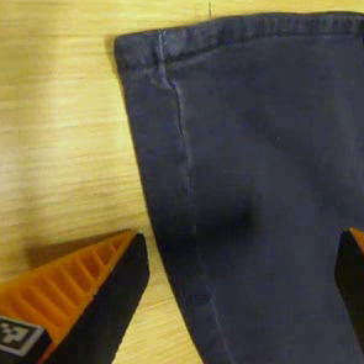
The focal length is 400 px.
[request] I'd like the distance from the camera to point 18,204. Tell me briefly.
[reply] Depth: 13.0 cm.
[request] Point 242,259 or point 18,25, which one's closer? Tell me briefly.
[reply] Closer: point 18,25
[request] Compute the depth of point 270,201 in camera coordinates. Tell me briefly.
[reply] The depth is 18.9 cm.
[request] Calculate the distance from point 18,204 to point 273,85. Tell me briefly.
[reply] Approximately 12.7 cm.
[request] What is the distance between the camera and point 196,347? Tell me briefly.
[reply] 18.9 cm or so.
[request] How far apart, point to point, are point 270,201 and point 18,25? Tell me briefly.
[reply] ~14.1 cm
